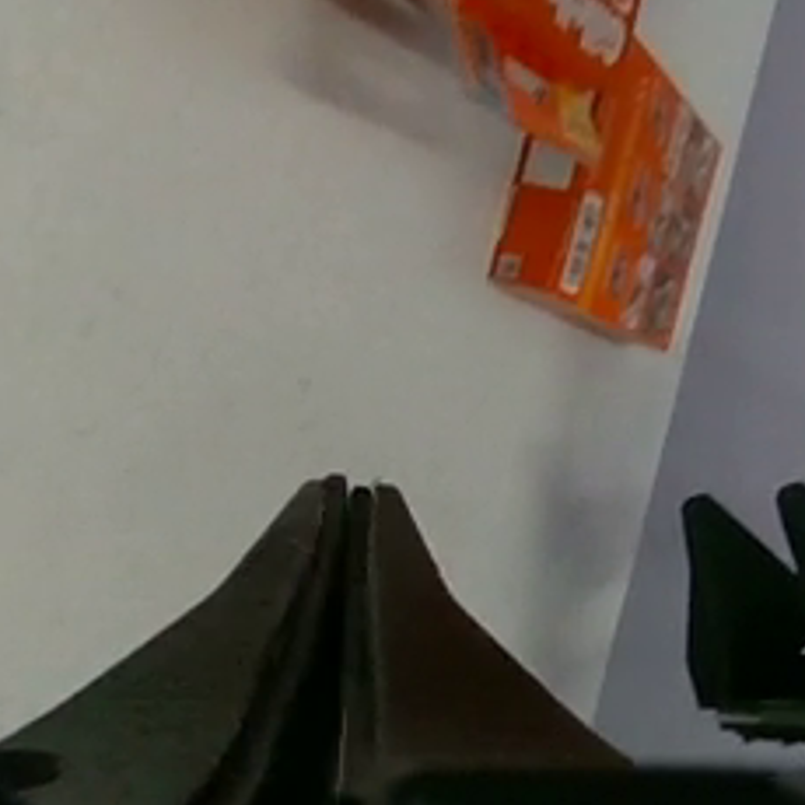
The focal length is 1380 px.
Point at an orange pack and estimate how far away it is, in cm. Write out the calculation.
Position in the image: (600, 239)
Edge pixels: (578, 316), (650, 53)
Apparent size = √((650 − 578)² + (316 − 53)²) = 273 px
Real size ≈ 9.9 cm
Depth = focal length × real size ÷ apparent size = 1380 × 9.9 ÷ 273 = 50.0 cm
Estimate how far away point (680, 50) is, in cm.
61.5
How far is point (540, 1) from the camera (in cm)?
32.5
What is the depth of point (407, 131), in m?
0.398
